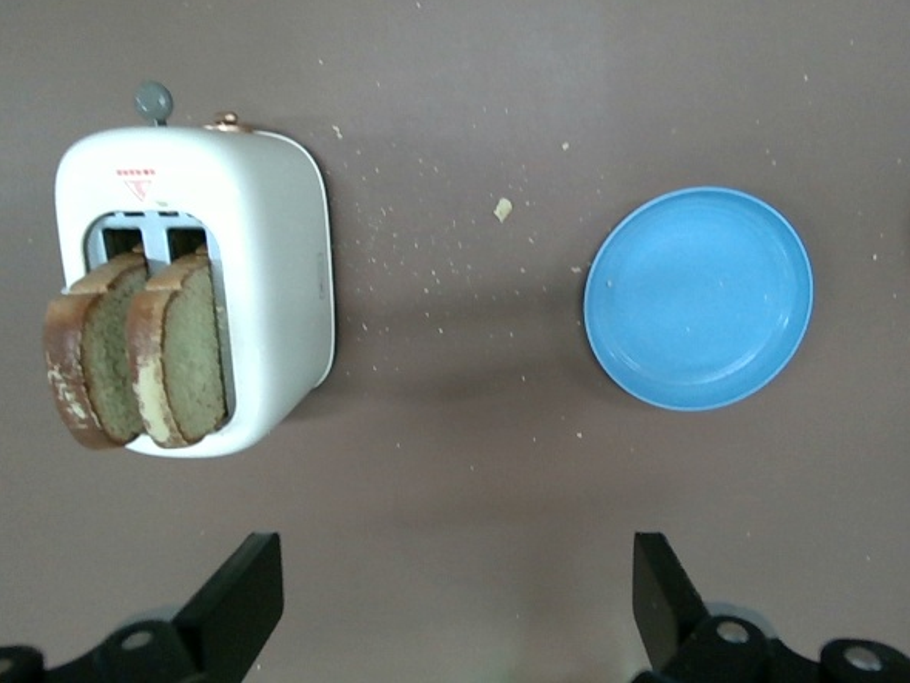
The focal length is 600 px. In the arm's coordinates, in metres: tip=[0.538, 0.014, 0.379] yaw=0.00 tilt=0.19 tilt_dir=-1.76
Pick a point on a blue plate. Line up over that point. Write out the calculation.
Blue plate: pixel (699, 293)
Spot straight below the gripper: (500, 271)
Error right in the picture ≈ 0.178 m
Error up in the picture ≈ -0.021 m
Picture right, in the arm's axes = (cos(yaw), sin(yaw)) = (cos(0.00), sin(0.00)) = (1.000, 0.000)
Picture up, in the arm's axes = (-sin(yaw), cos(yaw)) = (0.000, 1.000)
Move = error right × picture right + error up × picture up = 0.178 × (1.000, 0.000) + (-0.021) × (0.000, 1.000) = (0.178, -0.021) m
New position = tip + move = (0.538, 0.014) + (0.178, -0.021) = (0.716, -0.007) m
Length of the move = √(0.178² + (-0.021)²) = 0.179 m
Lined up before moving (within 0.02 m)? 0.179 ≥ 0.02, so no
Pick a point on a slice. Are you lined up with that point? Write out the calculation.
Slice: pixel (88, 375)
Spot straight below the gripper: (500, 271)
Error right in the picture ≈ -0.221 m
Error up in the picture ≈ -0.010 m
Picture right, in the arm's axes = (cos(yaw), sin(yaw)) = (cos(0.00), sin(0.00)) = (1.000, 0.000)
Picture up, in the arm's axes = (-sin(yaw), cos(yaw)) = (0.000, 1.000)
Move = error right × picture right + error up × picture up = -0.221 × (1.000, 0.000) + (-0.010) × (0.000, 1.000) = (-0.221, -0.010) m
New position = tip + move = (0.538, 0.014) + (-0.221, -0.010) = (0.317, 0.004) m
Length of the move = √((-0.221)² + (-0.010)²) = 0.221 m
Lined up (within 0.02 m)? 0.221 ≥ 0.02, so no
